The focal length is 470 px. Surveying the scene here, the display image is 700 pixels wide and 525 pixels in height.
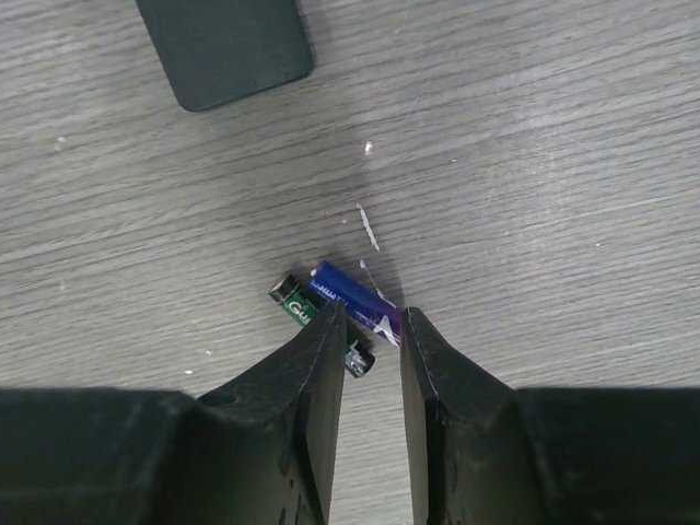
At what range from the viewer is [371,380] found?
17.3cm

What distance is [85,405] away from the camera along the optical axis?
0.035 m

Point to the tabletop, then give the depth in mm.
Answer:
[627,164], 141 mm

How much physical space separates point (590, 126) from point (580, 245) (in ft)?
0.125

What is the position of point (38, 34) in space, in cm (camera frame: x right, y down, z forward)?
(-8.8, -6.5, 13.9)

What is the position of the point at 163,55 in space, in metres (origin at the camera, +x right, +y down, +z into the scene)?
(-0.049, -0.055, 0.129)

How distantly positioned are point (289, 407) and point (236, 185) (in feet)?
0.312

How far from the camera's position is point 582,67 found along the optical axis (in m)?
0.132

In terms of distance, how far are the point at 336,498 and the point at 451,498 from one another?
0.490 ft

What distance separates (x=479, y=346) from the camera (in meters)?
0.166

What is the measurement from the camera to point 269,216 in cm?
15.4

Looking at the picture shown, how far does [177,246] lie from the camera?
15.9 cm

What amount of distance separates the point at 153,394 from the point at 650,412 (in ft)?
0.118

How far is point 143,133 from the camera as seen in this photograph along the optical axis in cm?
14.7

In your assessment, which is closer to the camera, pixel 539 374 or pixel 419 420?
pixel 419 420

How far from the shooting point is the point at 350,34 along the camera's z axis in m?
0.134

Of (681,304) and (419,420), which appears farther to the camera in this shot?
(681,304)

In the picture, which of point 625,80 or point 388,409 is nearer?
point 625,80
